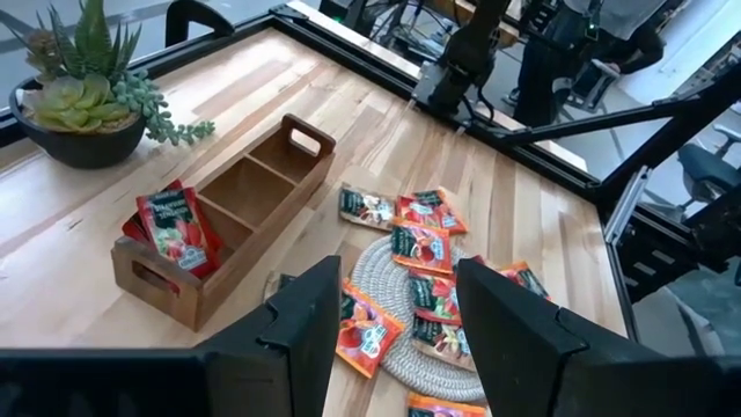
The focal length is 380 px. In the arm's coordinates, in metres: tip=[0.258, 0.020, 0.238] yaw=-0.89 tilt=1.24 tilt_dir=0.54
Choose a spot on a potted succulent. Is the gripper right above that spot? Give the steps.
Potted succulent: pixel (80, 94)
Going straight down, the gripper lands: below the picture
Offset right in the picture ≈ -0.227 m
Offset up in the picture ≈ 0.236 m
Picture right, in the arm's axes = (cos(yaw), sin(yaw)) = (cos(-0.89), sin(-0.89)) = (0.629, -0.777)
Picture up, in the arm's axes = (-sin(yaw), cos(yaw)) = (0.777, 0.629)
Move = offset right · picture right + offset up · picture up = -0.227 · (0.629, -0.777) + 0.236 · (0.777, 0.629) = (0.041, 0.325) m
Goal = tip + move = (0.258, 0.020) + (0.041, 0.325) = (0.299, 0.345) m
Length of the move = √(0.041² + 0.325²) = 0.328 m
Lined up (within 0.02 m)? 0.328 ≥ 0.02, so no
